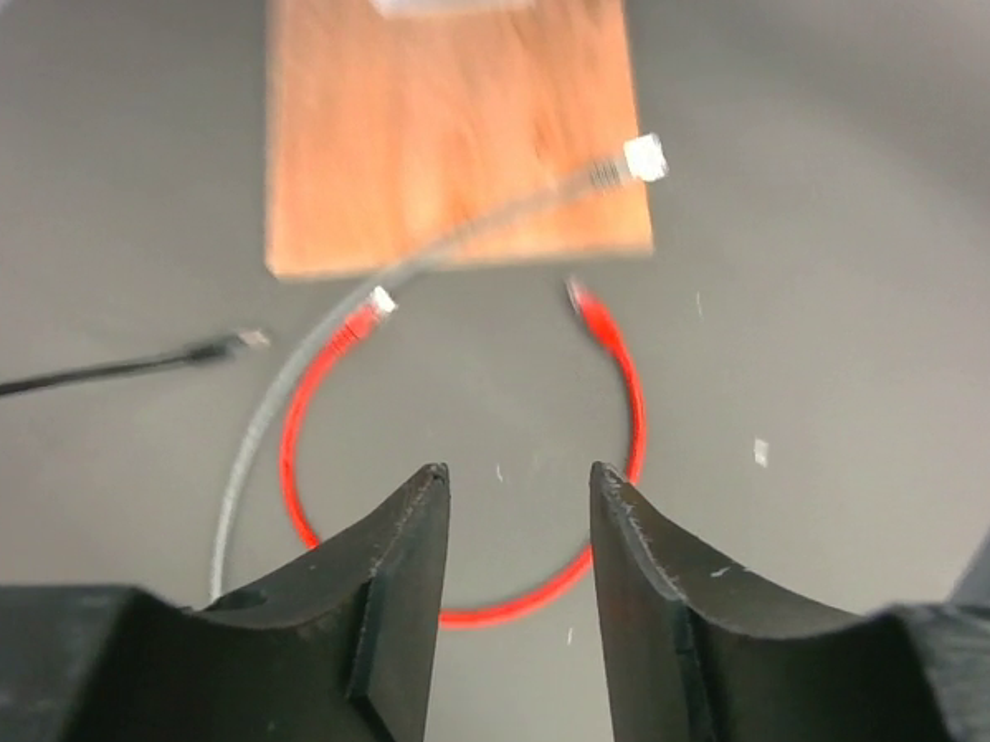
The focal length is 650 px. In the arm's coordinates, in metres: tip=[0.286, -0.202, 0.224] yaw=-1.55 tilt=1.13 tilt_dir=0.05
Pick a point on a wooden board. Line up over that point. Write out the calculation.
Wooden board: at (456, 134)
Spot straight below the gripper: (546, 531)
Gap right in the image ≈ -0.050 m
Gap up in the image ≈ 0.230 m
Image right, in the arm's axes = (cos(yaw), sin(yaw)) = (cos(-1.55), sin(-1.55)) = (0.021, -1.000)
Image up, in the arm's axes = (-sin(yaw), cos(yaw)) = (1.000, 0.021)
Move = gap right × image right + gap up × image up = -0.050 × (0.021, -1.000) + 0.230 × (1.000, 0.021) = (0.229, 0.055) m
Goal = tip + move = (0.286, -0.202) + (0.229, 0.055) = (0.515, -0.147) m
Length of the move = √(0.229² + 0.055²) = 0.236 m
Lined up already (within 0.02 m)? 0.236 ≥ 0.02, so no
